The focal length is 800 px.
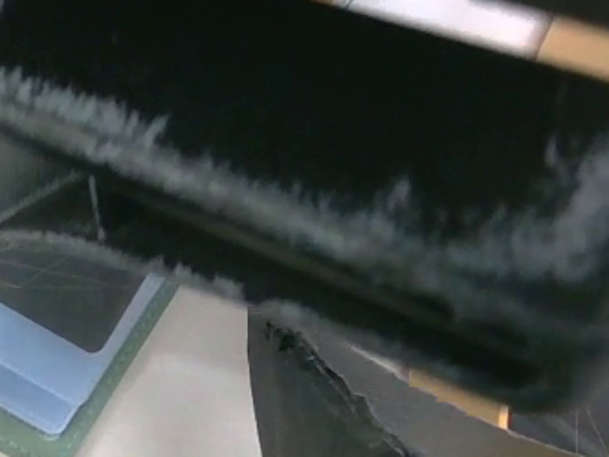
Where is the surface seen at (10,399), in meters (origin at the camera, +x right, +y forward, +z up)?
(-0.068, 0.175, -0.040)

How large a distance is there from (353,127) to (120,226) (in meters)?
0.025

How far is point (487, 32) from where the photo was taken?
0.743ft

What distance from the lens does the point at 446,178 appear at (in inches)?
1.98

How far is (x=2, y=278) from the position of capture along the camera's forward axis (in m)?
0.171

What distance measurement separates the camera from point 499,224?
4.8cm

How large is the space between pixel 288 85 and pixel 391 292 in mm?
16

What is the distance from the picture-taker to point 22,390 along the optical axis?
0.578ft

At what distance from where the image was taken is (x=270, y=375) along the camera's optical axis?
0.128 m

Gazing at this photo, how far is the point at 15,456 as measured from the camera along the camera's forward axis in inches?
7.09

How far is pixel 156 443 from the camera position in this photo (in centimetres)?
19.5

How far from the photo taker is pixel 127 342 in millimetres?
188

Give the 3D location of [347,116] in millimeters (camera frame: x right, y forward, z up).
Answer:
(2, 53, 7)

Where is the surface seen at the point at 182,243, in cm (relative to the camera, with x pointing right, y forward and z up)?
(-1.0, 6.3, -0.1)

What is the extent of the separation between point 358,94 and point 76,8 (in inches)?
0.88
